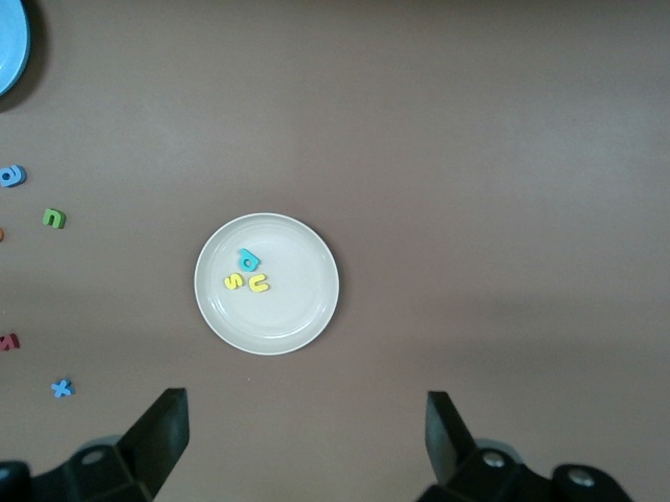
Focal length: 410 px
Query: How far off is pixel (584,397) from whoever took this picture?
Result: about 58.9 cm
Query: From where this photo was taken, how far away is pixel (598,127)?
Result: about 54.3 cm
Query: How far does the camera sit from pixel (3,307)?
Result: about 59.0 cm
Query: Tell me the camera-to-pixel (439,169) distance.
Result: about 55.4 cm
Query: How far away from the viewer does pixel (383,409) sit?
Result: about 59.7 cm
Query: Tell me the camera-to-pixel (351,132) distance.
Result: about 54.9 cm
